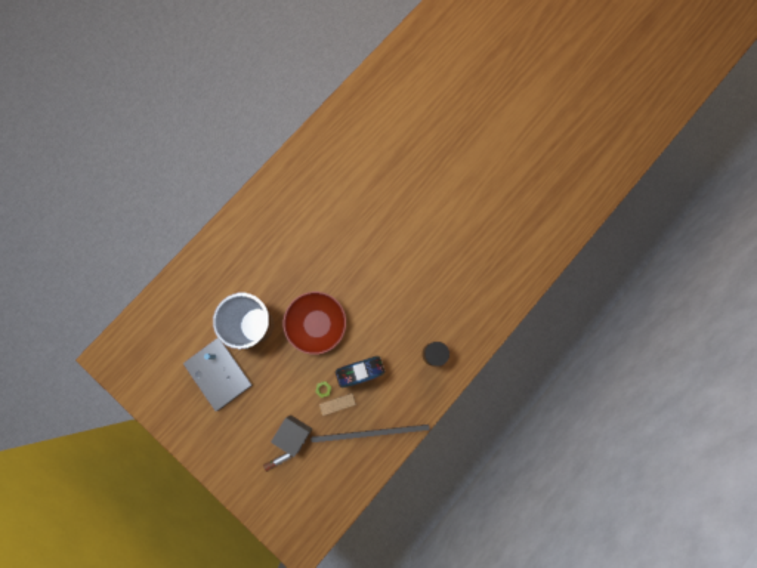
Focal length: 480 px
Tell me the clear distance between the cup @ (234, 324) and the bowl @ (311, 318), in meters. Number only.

0.020

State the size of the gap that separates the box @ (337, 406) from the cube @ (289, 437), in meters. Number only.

0.030

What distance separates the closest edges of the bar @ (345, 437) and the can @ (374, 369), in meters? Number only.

0.084

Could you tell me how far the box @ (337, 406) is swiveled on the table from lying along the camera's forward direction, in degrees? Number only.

73

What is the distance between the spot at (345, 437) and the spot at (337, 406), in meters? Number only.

0.056

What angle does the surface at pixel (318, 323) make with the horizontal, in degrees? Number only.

0

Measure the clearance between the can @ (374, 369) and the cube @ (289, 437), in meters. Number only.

0.093

